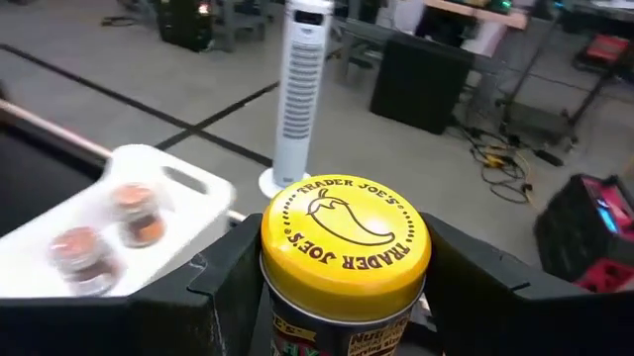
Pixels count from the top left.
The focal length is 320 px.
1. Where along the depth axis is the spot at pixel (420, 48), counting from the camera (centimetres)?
216 centimetres or so.
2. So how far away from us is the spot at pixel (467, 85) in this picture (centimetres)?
Maybe 238 centimetres.
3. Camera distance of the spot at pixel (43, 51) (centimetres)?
Looks like 262 centimetres.
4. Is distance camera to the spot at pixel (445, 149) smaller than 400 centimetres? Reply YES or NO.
YES
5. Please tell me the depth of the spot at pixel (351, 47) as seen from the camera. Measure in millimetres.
I'd estimate 2880 millimetres.
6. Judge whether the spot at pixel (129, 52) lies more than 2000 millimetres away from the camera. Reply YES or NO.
YES
